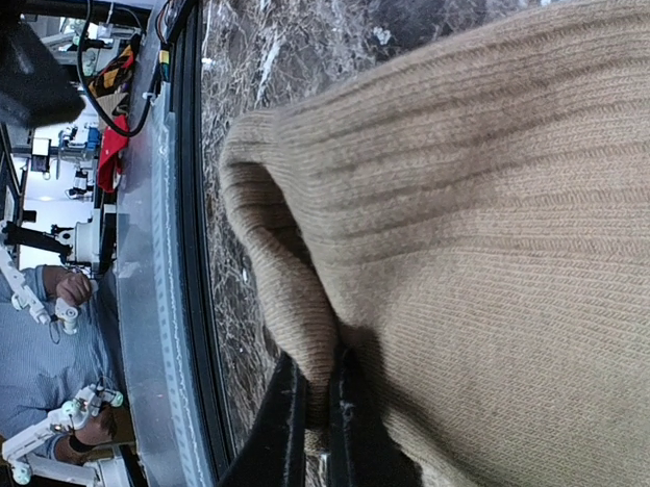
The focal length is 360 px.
Looking at the surface at (170, 290) and the surface at (63, 177), the camera sits closer to the surface at (170, 290).
From the viewpoint of this photo, the surface at (357, 296) is 78 millimeters away.
The segment joining the surface at (357, 296) and the surface at (190, 319) has a length of 167 millimeters.
